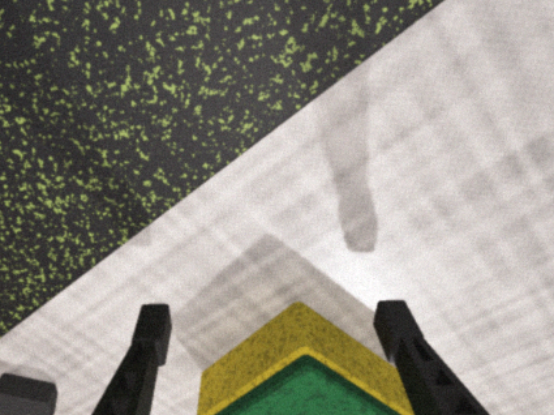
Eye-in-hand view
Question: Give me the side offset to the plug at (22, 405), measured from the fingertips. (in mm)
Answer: left 101 mm

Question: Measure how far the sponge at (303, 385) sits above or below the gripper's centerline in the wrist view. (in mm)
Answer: down 18 mm

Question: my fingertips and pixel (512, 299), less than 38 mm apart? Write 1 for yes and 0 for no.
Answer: 0

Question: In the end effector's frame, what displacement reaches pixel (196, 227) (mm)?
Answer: left 25 mm, then up 21 mm, then forward 17 mm

